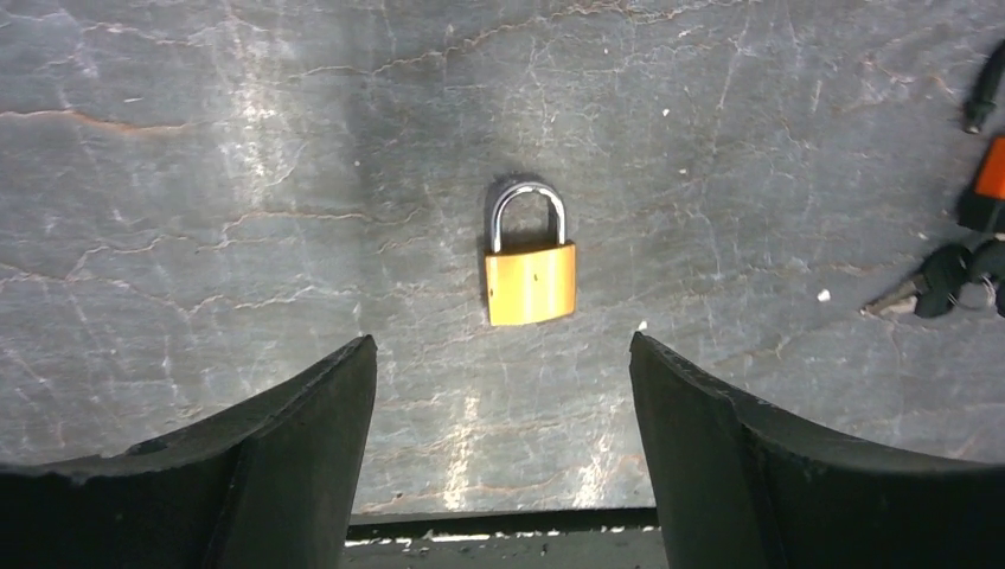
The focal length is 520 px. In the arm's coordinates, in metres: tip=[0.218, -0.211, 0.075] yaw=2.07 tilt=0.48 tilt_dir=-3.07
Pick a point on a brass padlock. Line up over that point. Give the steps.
Brass padlock: at (532, 275)
Going straight down, the gripper lands at: (470, 262)
Error right in the picture ≈ 0.022 m
Error up in the picture ≈ -0.002 m
Picture right, in the arm's axes = (cos(yaw), sin(yaw)) = (cos(2.07), sin(2.07)) = (-0.479, 0.878)
Picture up, in the arm's axes = (-sin(yaw), cos(yaw)) = (-0.878, -0.479)
Move = error right · picture right + error up · picture up = 0.022 · (-0.479, 0.878) + (-0.002) · (-0.878, -0.479) = (-0.009, 0.020) m
Target = tip + move = (0.218, -0.211) + (-0.009, 0.020) = (0.209, -0.191) m
Length of the move = √((-0.009)² + 0.020²) = 0.022 m
Lined up before moving (within 0.02 m)? 0.022 ≥ 0.02, so no
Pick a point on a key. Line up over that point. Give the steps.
Key: at (933, 285)
Going straight down, the gripper lands at: (470, 262)
Error right in the picture ≈ 0.237 m
Error up in the picture ≈ -0.030 m
Picture right, in the arm's axes = (cos(yaw), sin(yaw)) = (cos(2.07), sin(2.07)) = (-0.479, 0.878)
Picture up, in the arm's axes = (-sin(yaw), cos(yaw)) = (-0.878, -0.479)
Move = error right · picture right + error up · picture up = 0.237 · (-0.479, 0.878) + (-0.030) · (-0.878, -0.479) = (-0.087, 0.222) m
Target = tip + move = (0.218, -0.211) + (-0.087, 0.222) = (0.131, 0.011) m
Length of the move = √((-0.087)² + 0.222²) = 0.238 m
Lined up before moving (within 0.02 m)? 0.238 ≥ 0.02, so no
